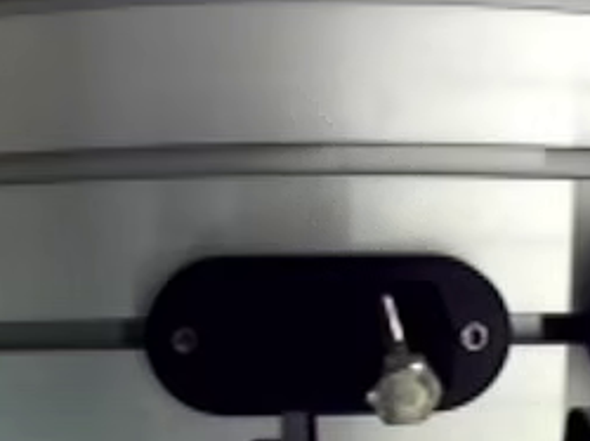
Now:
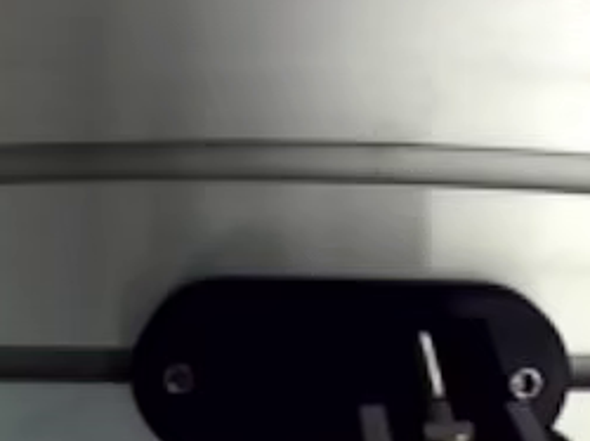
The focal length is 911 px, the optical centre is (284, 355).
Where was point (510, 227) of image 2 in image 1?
[456, 208]
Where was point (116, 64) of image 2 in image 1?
[125, 83]
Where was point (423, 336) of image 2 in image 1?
[386, 297]
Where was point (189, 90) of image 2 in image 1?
[185, 103]
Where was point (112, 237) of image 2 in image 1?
[123, 225]
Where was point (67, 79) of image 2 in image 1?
[84, 95]
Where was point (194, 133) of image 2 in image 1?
[190, 138]
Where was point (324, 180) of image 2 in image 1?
[298, 174]
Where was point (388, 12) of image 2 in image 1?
[346, 34]
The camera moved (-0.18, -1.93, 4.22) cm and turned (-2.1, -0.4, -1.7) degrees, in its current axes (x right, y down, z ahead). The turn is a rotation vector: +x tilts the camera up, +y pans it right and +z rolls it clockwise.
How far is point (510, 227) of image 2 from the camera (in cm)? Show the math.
Same point in image 1: (456, 208)
Lens distortion: too large to triangulate
Estimated depth ≈ 21.0 cm
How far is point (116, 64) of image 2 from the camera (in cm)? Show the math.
Same point in image 1: (125, 83)
Lens distortion: too large to triangulate
Estimated depth ≈ 19.8 cm
